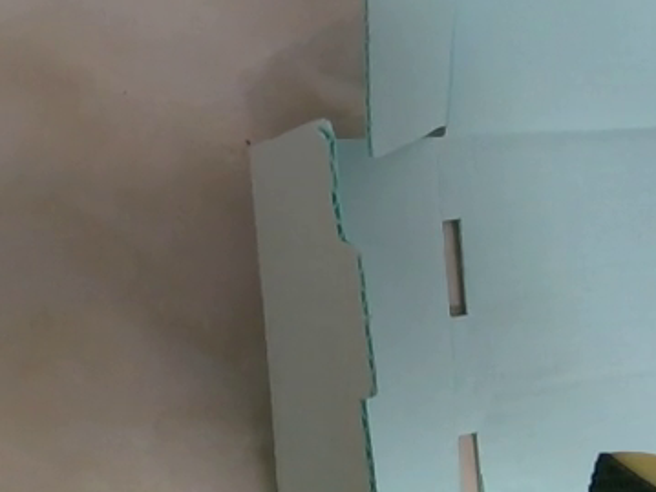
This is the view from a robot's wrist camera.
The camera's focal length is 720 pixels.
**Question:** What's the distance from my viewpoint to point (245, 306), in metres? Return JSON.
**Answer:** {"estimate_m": 0.142}

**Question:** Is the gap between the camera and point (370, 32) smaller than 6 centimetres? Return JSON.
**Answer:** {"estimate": false}

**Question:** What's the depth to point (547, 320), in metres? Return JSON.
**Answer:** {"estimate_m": 0.164}

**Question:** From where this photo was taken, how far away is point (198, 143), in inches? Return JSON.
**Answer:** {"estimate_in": 5.5}

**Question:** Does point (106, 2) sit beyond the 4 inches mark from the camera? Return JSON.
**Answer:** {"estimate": true}

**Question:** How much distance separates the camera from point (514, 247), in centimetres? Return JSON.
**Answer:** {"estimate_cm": 16.1}

